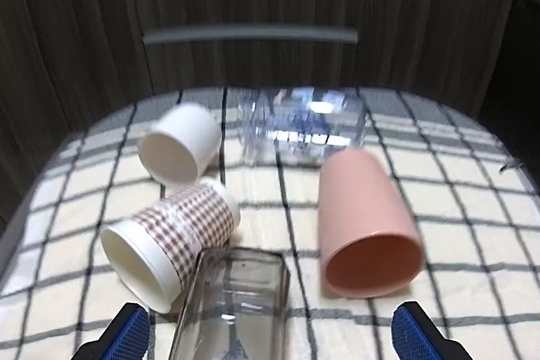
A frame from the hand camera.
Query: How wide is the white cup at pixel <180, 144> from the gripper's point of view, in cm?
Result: about 8.5cm
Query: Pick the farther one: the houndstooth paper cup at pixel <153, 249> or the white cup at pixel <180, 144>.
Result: the white cup
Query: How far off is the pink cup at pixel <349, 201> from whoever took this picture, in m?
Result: about 0.232m
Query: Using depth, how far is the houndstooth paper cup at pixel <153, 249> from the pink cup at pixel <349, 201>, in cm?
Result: about 13.4cm
